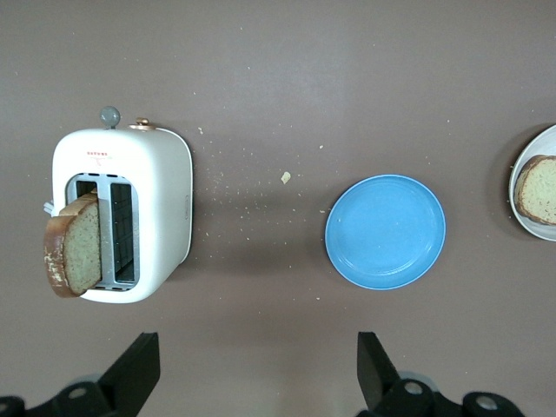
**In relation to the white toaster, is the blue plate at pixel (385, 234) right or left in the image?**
Right

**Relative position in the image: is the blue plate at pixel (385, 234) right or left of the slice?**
Right

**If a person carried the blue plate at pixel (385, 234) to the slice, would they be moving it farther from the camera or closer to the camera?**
Closer

